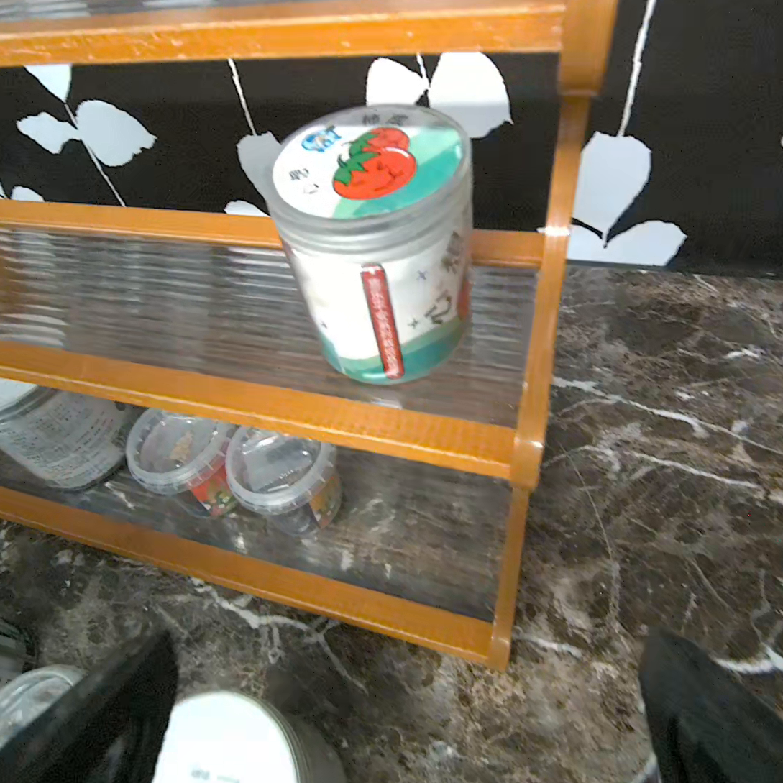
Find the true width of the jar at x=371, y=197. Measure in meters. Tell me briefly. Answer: The physical width of the jar at x=371, y=197 comes out to 0.074 m.
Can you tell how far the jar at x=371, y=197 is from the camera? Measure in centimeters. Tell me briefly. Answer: Seen from the camera, the jar at x=371, y=197 lies at a depth of 17.6 cm.
